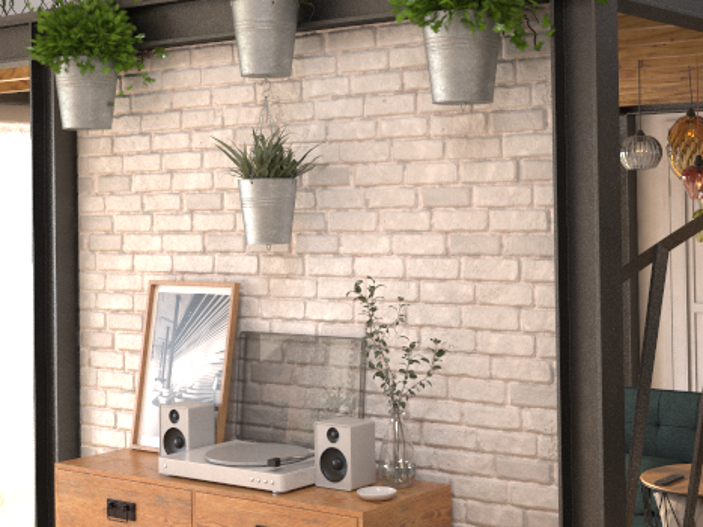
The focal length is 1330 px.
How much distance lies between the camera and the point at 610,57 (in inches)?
142

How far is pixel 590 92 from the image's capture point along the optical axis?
3609mm

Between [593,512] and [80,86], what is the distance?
223cm

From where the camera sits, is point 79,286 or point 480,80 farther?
point 79,286

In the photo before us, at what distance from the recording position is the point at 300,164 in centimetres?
430

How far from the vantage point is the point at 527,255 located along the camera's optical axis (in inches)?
150

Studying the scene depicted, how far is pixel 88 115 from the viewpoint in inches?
181

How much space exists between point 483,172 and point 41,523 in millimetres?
2300

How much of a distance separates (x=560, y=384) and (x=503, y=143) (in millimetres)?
711

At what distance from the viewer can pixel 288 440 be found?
14.2 ft

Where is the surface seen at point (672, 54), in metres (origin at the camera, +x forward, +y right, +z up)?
(5.38, 1.31, 0.85)

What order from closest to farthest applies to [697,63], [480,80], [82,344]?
[480,80]
[82,344]
[697,63]

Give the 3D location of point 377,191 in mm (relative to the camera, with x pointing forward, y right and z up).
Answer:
(4122, 80, 222)

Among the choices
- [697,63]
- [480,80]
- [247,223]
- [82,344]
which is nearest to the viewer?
[480,80]

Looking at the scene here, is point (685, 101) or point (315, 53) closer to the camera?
point (315, 53)

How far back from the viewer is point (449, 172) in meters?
3.95

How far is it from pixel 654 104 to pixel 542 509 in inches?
205

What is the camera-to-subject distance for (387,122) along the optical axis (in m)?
4.08

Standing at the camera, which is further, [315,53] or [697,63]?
[697,63]

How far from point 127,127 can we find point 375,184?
114cm

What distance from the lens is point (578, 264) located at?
3.66m

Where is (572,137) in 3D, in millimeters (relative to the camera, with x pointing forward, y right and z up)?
(3650, 610, 346)

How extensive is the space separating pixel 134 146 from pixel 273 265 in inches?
30.5
